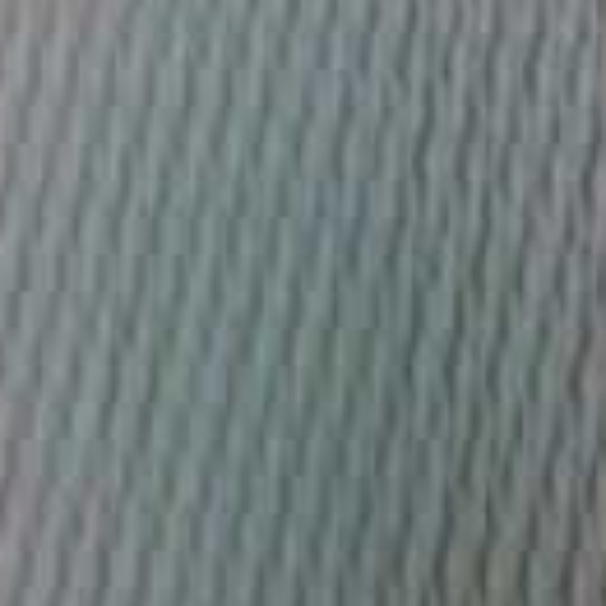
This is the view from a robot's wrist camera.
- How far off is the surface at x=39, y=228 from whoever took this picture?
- 75 mm
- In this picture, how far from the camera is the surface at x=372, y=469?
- 73 mm
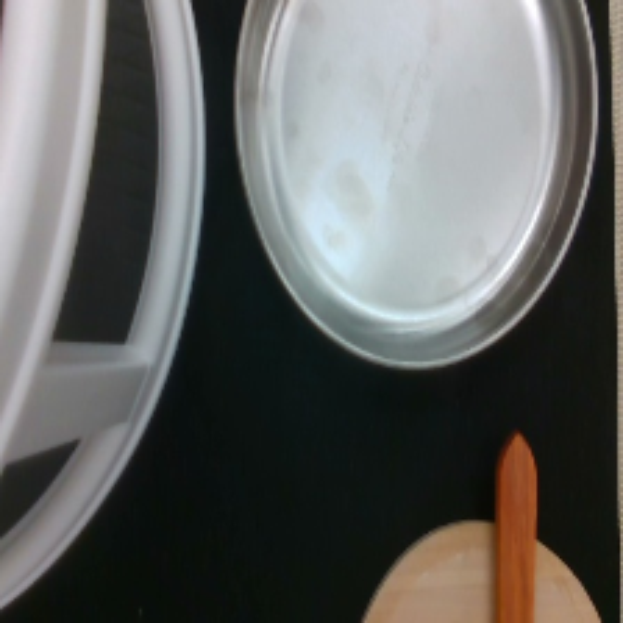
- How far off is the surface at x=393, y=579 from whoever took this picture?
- 319 mm
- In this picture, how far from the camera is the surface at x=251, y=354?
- 324 mm
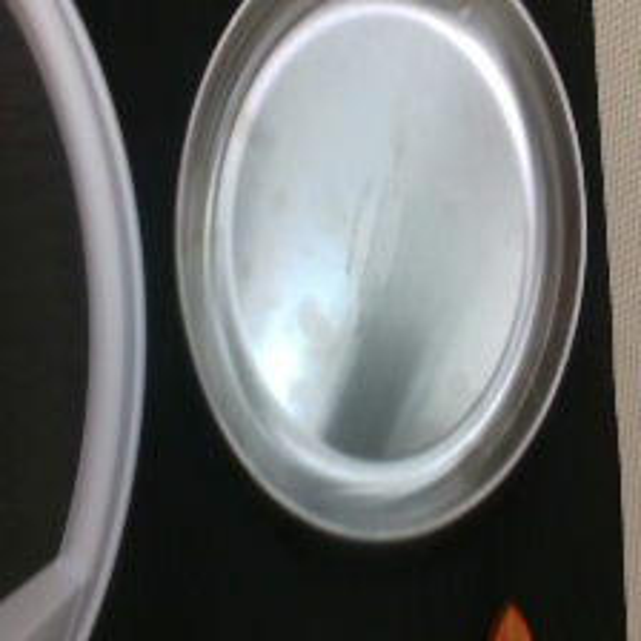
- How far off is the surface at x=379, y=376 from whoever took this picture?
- 297 mm
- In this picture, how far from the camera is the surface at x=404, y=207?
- 300 mm
